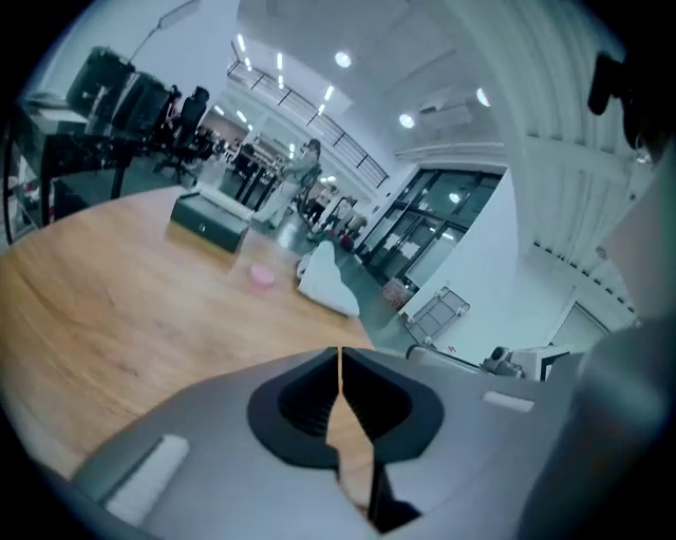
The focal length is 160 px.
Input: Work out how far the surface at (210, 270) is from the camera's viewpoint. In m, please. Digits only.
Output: 0.35
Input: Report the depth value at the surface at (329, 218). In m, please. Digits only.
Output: 5.25
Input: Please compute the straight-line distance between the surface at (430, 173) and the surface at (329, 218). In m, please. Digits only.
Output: 3.77
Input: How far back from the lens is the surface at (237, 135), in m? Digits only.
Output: 3.64
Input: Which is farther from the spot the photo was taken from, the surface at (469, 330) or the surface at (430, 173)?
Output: surface at (430, 173)
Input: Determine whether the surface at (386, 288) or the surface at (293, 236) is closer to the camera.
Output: surface at (293, 236)
